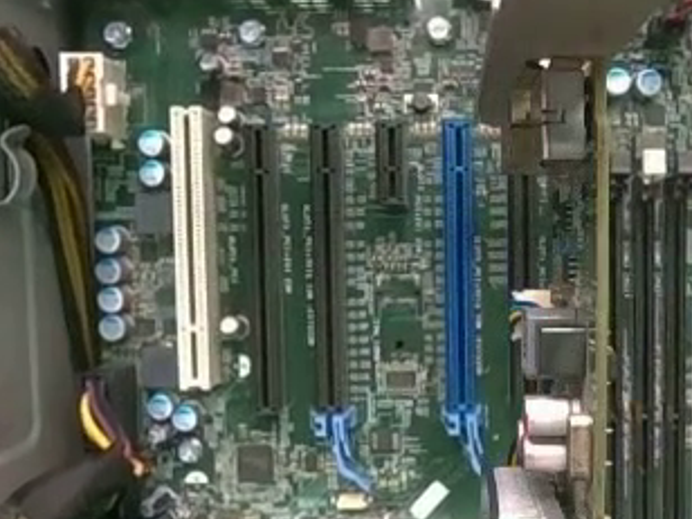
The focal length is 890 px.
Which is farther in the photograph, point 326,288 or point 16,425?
point 326,288

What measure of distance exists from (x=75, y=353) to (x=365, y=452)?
3.78 inches

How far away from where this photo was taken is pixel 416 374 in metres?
0.28

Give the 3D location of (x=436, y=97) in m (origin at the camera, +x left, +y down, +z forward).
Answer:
(-0.029, -0.051, 0.282)

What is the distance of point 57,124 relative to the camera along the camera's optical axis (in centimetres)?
23.9

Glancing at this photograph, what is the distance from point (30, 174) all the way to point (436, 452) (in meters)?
0.14

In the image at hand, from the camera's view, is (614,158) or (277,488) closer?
(614,158)

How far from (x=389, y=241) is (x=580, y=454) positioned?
15.9 centimetres

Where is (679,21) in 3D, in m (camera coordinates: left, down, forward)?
(-0.101, -0.072, 0.259)

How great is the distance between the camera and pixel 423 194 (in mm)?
282

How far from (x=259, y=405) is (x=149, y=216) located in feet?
0.22

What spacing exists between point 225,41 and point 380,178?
6.6 cm

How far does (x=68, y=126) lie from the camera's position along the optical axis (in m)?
0.24

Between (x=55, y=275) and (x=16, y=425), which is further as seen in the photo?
(x=55, y=275)

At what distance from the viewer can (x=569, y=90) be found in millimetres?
125

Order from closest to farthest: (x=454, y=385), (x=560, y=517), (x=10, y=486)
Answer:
(x=560, y=517) → (x=10, y=486) → (x=454, y=385)

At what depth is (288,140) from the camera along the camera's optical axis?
287mm

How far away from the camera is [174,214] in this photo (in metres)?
0.29

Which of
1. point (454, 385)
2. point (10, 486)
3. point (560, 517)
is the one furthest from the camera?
point (454, 385)

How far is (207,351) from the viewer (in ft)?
0.91

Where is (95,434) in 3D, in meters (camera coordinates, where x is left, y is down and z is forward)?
(0.069, 0.050, 0.259)

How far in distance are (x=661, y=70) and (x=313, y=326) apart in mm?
138

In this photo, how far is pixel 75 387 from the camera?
11.47 inches
